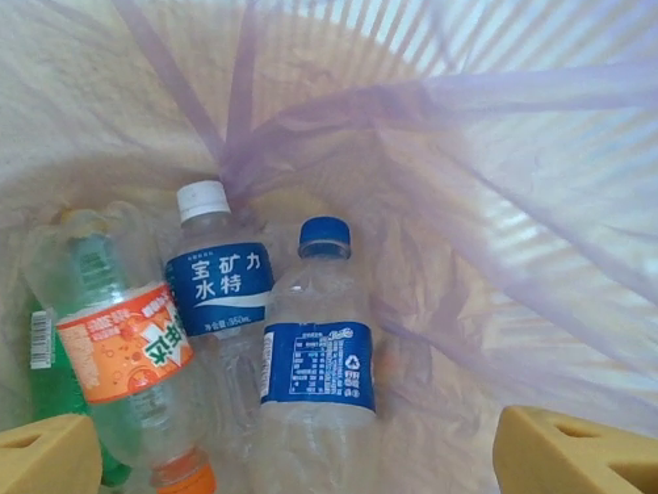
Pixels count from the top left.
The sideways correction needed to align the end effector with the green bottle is 13 cm left.
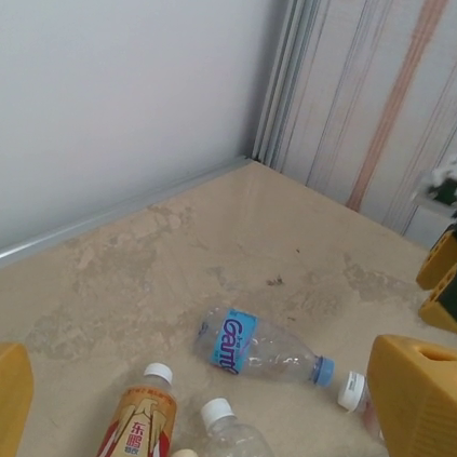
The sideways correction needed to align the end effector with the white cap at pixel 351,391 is 17 cm right.
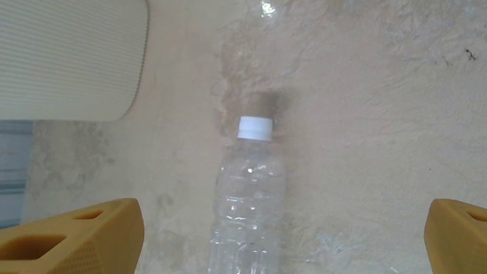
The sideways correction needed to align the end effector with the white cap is 3 cm left.
